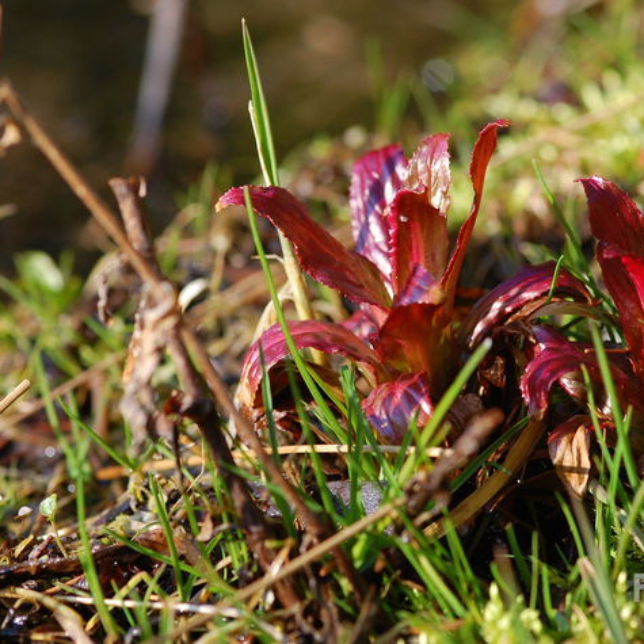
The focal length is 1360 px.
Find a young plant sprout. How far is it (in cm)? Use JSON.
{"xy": [395, 281], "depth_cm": 23.3}
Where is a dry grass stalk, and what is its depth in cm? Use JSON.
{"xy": [179, 334], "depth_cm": 19.6}
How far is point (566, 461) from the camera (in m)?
0.217
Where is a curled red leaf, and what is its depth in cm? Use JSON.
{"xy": [476, 201], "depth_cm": 22.5}
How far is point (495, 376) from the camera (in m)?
0.236
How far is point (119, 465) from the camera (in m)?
0.282
